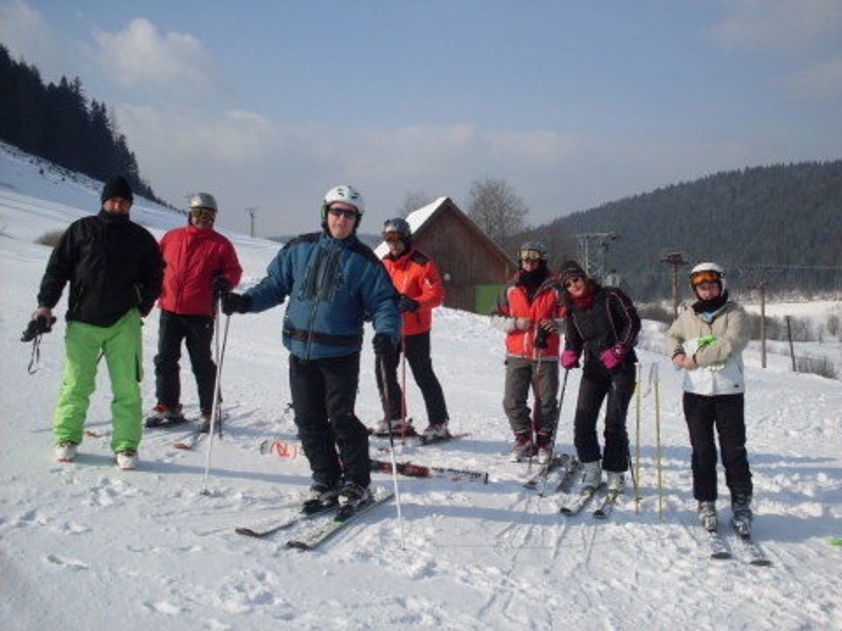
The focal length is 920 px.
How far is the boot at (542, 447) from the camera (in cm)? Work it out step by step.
Edges: (544, 432), (543, 463)
True size: about 25.4 cm
Size in the image = sqrt((544 - 543)^2 + (463 - 432)^2) = 31 px
Depth = focal length * true size / size in the image = 920 * 25.4 / 31 = 753.8 cm
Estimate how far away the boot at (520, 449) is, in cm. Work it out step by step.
Edges: (522, 433), (522, 462)
True size: about 23.3 cm
Size in the image = 462 - 433 = 29 px
Depth = focal length * true size / size in the image = 920 * 23.3 / 29 = 739.2 cm
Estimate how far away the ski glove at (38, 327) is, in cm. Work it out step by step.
Edges: (21, 337), (56, 319)
True size: about 24.9 cm
Size in the image = sqrt((56 - 21)^2 + (337 - 319)^2) = 39 px
Depth = focal length * true size / size in the image = 920 * 24.9 / 39 = 587.4 cm
